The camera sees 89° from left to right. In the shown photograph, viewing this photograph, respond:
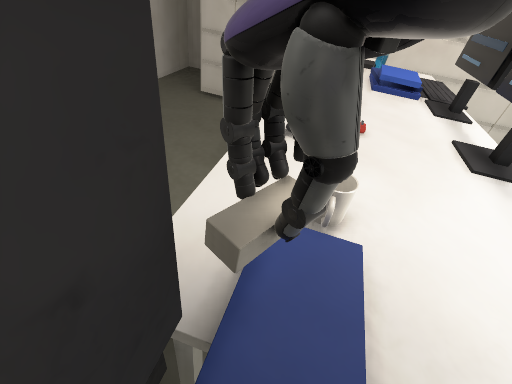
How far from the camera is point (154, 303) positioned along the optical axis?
7.91 inches

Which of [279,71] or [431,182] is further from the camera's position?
[431,182]

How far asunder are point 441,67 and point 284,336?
281.2 centimetres

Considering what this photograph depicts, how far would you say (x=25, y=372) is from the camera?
0.333 feet

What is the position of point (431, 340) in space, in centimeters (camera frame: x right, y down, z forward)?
(25.4, 21.5, 37.5)

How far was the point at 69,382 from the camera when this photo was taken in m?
0.129

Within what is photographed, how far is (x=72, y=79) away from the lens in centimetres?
8.6

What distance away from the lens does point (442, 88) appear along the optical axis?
5.091 ft

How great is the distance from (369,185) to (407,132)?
472 millimetres

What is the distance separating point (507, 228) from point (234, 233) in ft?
2.303

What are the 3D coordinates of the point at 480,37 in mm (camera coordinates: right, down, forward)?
(972, -669, 1123)

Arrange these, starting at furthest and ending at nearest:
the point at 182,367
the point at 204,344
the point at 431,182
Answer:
the point at 431,182, the point at 182,367, the point at 204,344

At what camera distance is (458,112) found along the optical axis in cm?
121.5

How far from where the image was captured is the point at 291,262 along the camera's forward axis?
0.407 metres

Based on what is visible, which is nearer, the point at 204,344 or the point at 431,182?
the point at 204,344

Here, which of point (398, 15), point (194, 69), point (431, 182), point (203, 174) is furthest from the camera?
point (194, 69)

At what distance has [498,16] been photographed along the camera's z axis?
0.414ft

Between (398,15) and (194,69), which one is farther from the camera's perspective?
(194,69)

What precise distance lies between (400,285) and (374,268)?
0.153 feet

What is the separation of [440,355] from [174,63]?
4.025 m

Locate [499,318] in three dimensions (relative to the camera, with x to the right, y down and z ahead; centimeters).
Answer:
(39.2, 20.4, 41.7)

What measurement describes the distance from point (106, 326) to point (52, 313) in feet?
0.158

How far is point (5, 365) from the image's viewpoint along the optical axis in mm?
92
